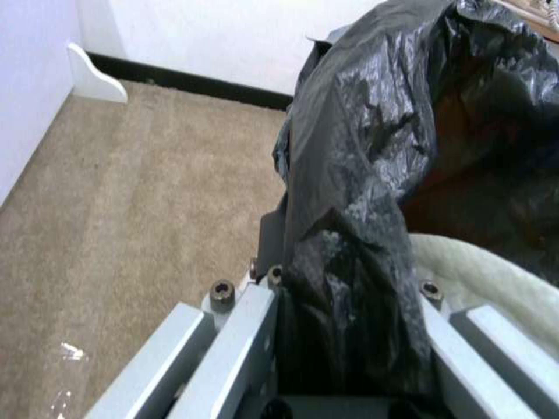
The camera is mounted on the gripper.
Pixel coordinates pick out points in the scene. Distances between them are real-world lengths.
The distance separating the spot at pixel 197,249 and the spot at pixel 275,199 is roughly 241 mm.
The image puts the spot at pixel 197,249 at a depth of 585 mm.
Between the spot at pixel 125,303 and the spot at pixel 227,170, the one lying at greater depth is the spot at pixel 227,170.
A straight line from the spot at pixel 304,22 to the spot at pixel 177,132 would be 487 mm long.
